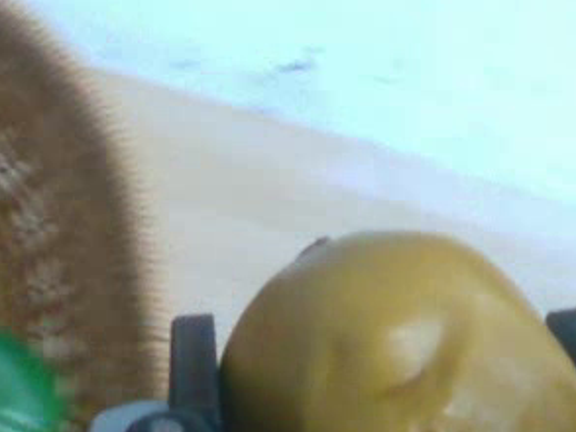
Is the yellow-brown potato located at column 427, row 397 or is pixel column 217, row 150 the farther one from the camera?
1: pixel column 217, row 150
2: the yellow-brown potato located at column 427, row 397
Answer:
1
Which one is more distant from the lens: pixel column 427, row 8 or pixel column 109, row 216?
1: pixel column 109, row 216
2: pixel column 427, row 8
Answer:
2
Check the photo: how much farther is pixel column 59, row 57 than pixel column 421, row 358?
1: 6.1cm
2: 10.9cm
3: 19.5cm
Answer:
3
